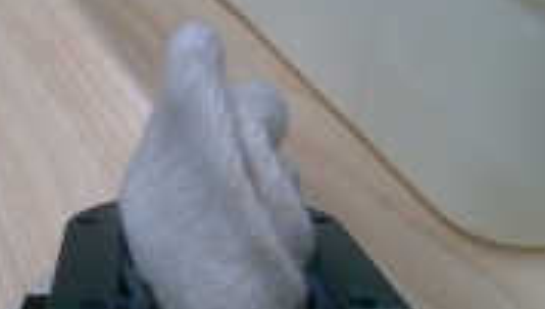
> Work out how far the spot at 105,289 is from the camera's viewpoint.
7.3 cm
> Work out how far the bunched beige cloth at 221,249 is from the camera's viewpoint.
8.0 cm
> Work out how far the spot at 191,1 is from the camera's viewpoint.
23.3 cm
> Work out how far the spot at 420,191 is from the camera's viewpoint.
18.2 cm
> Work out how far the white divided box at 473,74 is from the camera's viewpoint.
14.3 cm
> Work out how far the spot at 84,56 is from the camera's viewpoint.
21.5 cm
